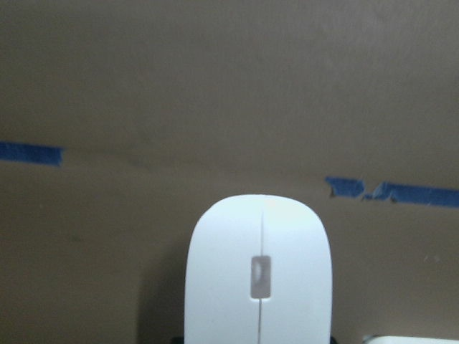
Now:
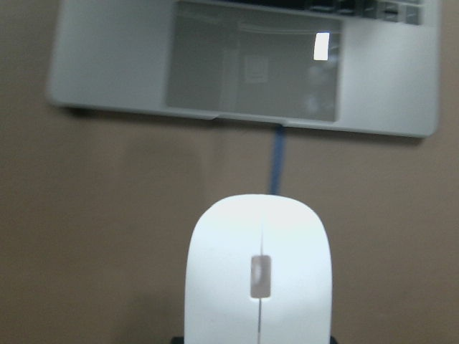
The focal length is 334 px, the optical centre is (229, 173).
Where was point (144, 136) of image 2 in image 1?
out of view
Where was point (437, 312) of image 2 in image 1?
out of view
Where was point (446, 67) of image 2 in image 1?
out of view
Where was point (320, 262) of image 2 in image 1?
moved
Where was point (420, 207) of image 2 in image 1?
out of view
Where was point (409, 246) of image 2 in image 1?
out of view
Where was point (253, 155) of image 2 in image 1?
out of view
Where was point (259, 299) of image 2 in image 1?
moved
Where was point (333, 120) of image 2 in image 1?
out of view
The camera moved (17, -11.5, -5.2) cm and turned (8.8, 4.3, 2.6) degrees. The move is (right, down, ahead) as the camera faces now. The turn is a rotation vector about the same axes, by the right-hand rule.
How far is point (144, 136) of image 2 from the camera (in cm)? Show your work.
In image 1: out of view, so can't triangulate
Depth by eye ~ 25.8 cm
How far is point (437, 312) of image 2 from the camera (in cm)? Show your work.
In image 1: out of view, so can't triangulate
Depth by eye ~ 26.4 cm
